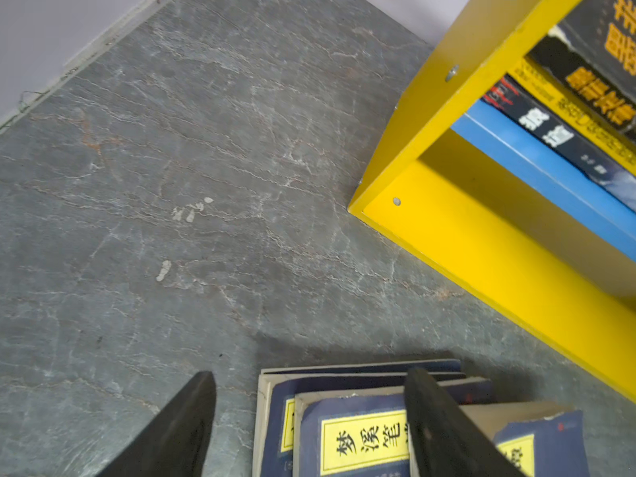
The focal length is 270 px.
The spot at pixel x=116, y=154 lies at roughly 22.9 centimetres from the camera.
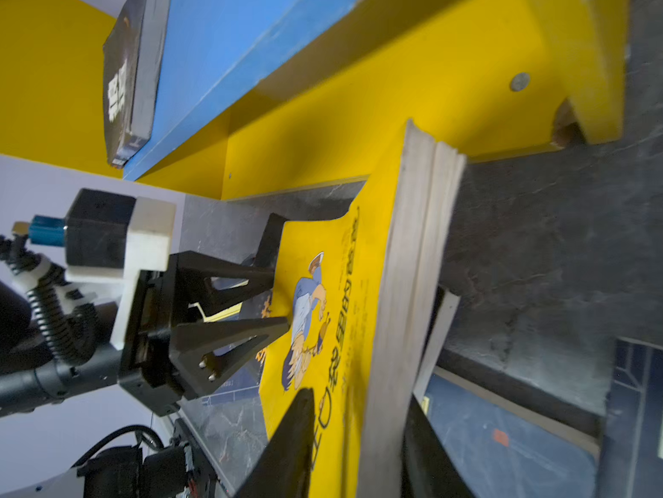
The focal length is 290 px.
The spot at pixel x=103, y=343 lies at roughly 20.7 centimetres from the camera.
